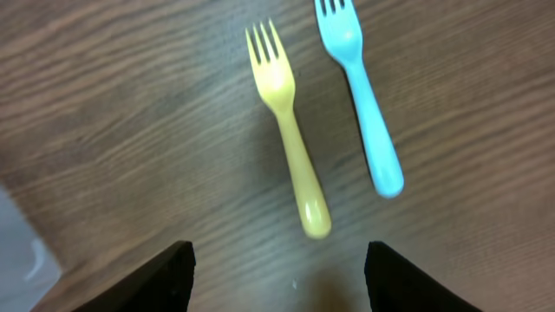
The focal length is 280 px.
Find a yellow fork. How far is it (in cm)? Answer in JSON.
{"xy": [274, 79], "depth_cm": 18.8}
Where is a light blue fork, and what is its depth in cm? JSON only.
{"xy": [338, 21], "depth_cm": 17.9}
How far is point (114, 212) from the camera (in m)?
0.224
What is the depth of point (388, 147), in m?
0.199
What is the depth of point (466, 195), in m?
0.218
